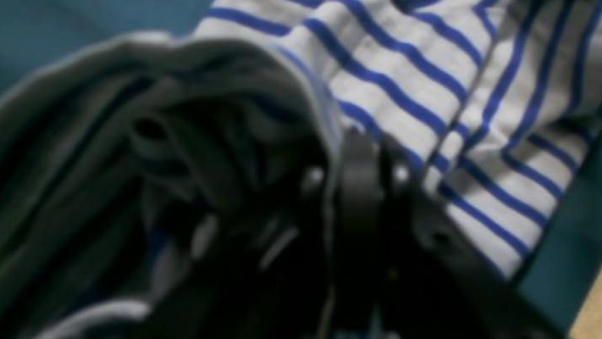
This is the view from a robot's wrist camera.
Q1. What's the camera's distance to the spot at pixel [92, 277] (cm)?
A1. 16.3 cm

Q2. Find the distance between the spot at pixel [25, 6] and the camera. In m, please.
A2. 0.221 m

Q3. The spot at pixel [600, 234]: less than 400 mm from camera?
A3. yes

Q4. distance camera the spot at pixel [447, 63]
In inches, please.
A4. 7.8 in

